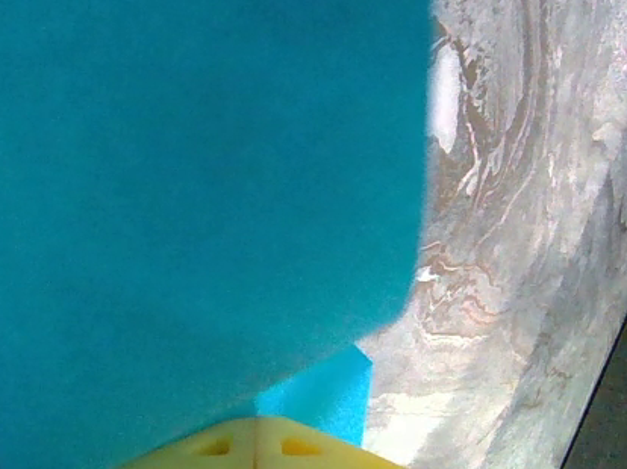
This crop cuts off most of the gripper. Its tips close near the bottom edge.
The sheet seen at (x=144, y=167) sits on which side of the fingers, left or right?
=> Looks like left.
